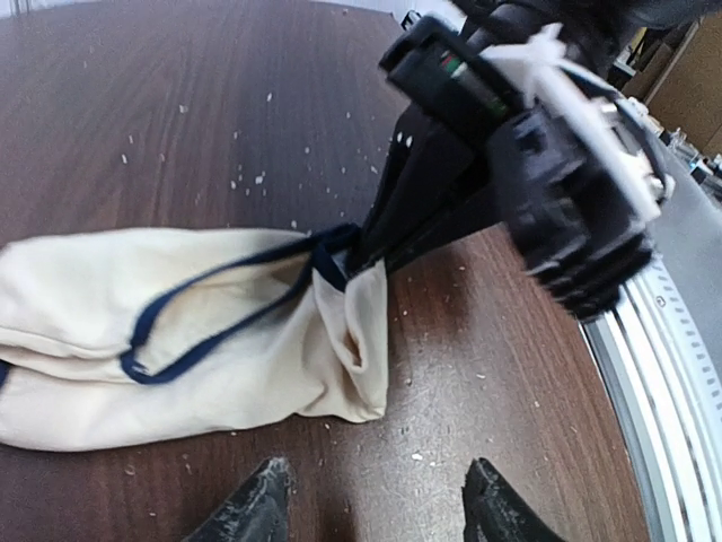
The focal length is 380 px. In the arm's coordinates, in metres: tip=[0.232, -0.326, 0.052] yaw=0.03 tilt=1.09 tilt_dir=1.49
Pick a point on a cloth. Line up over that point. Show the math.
Cloth: at (141, 335)
Where the gripper would land: (351, 494)
Offset right in the image ≈ -0.089 m
Offset up in the image ≈ 0.048 m
Image right, in the arm's axes = (cos(yaw), sin(yaw)) = (cos(0.03), sin(0.03)) = (1.000, 0.030)
Image up, in the arm's axes = (-sin(yaw), cos(yaw)) = (-0.030, 1.000)
Move = offset right · image right + offset up · image up = -0.089 · (1.000, 0.030) + 0.048 · (-0.030, 1.000) = (-0.090, 0.045) m
Target = tip + move = (0.232, -0.326) + (-0.090, 0.045) = (0.142, -0.281) m
Distance to move = √((-0.090)² + 0.045²) = 0.101 m
Lined up to begin with (within 0.02 m)? 0.101 ≥ 0.02, so no
